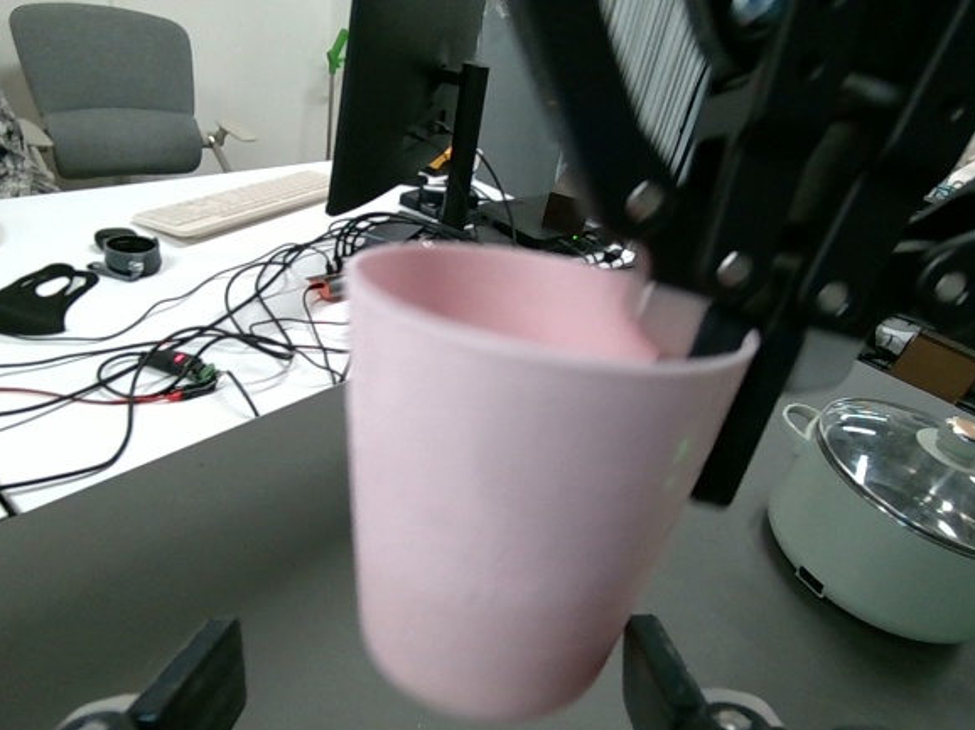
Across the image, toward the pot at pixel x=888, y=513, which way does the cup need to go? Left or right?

right

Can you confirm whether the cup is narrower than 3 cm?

No

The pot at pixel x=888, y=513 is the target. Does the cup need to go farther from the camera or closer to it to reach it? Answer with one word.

farther

